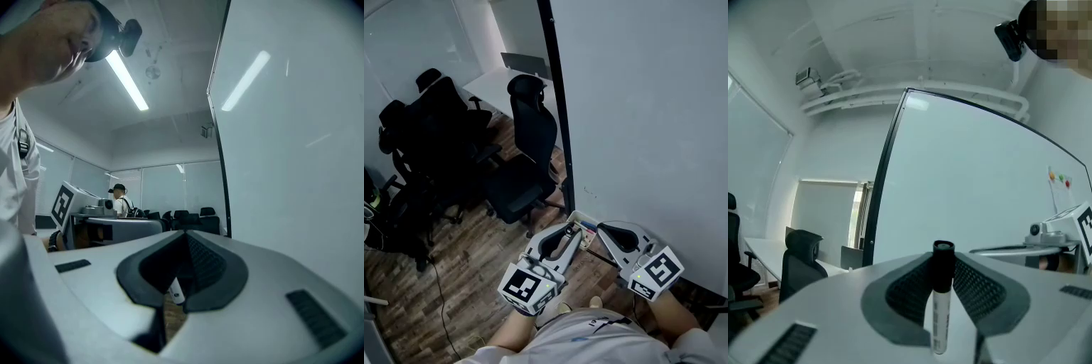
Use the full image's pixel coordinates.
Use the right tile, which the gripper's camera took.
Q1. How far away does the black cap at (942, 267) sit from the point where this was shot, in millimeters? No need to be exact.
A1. 84

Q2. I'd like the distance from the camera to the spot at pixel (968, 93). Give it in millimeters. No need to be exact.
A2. 1352

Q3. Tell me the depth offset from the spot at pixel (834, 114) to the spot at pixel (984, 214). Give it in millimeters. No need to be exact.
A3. -1793

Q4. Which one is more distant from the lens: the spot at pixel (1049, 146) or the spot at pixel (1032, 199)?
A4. spot at pixel (1049, 146)

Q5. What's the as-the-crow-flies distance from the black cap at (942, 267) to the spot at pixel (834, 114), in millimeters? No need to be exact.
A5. 2711

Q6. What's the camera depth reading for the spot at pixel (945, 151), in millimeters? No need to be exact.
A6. 293

